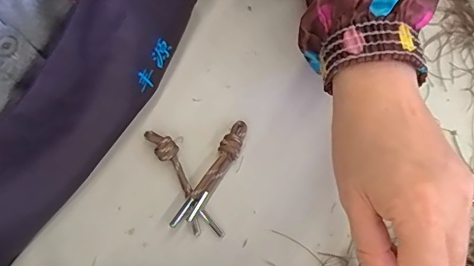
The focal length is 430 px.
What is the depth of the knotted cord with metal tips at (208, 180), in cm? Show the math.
Opposite edges: (240, 120), (174, 227)
Physical size ≈ 9.2 cm
Size in the image = √((240 − 174)² + (227 − 120)²) = 126 px
Depth = focal length × physical size / size in the image = 430 × 9.2 / 126 = 31.4 cm
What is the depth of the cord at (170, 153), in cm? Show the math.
Opposite edges: (146, 131), (200, 233)
Physical size ≈ 8.4 cm
Size in the image = √((200 − 146)² + (233 − 131)²) = 115 px
Depth = focal length × physical size / size in the image = 430 × 8.4 / 115 = 31.4 cm
